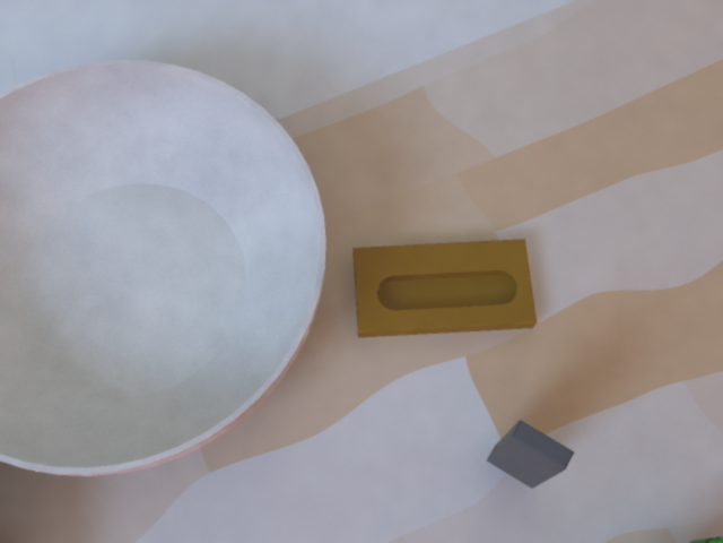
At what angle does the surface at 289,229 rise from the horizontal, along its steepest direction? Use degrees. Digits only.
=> 43
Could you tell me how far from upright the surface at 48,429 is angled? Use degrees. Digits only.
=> 54
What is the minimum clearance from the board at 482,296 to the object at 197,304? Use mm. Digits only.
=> 22
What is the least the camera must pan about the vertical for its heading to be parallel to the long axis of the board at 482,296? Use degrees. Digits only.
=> 86
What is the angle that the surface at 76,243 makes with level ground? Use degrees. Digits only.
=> 0
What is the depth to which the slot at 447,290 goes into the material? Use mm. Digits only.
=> 6
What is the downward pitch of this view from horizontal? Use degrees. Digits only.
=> 69
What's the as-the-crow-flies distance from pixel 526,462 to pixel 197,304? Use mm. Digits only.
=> 153
